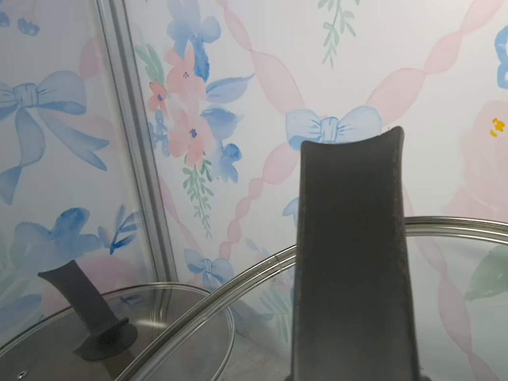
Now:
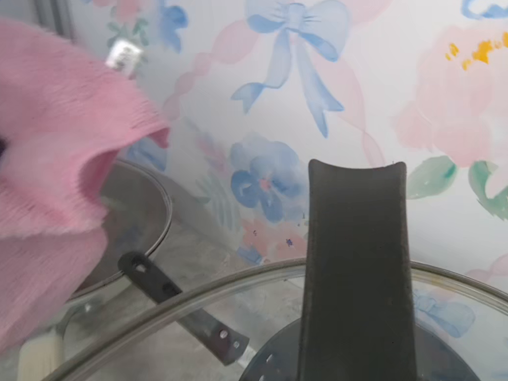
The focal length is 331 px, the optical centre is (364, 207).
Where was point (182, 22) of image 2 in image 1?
[237, 156]
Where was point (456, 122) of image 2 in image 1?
out of view
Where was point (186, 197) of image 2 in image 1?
[253, 316]
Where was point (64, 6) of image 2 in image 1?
[151, 163]
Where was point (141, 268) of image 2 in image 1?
out of view
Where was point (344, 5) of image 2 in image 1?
[374, 109]
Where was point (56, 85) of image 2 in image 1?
moved
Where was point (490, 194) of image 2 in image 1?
out of view
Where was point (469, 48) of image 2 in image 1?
out of view
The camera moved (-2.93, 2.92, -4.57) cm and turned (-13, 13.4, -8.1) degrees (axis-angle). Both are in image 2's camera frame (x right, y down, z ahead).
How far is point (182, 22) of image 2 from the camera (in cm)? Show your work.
Same point in image 1: (237, 156)
Lens distortion: small, but non-square pixels can throw off triangulation
Depth ≈ 47.5 cm
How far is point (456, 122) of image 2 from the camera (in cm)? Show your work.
Same point in image 1: out of view, so can't triangulate
Depth ≈ 39.8 cm
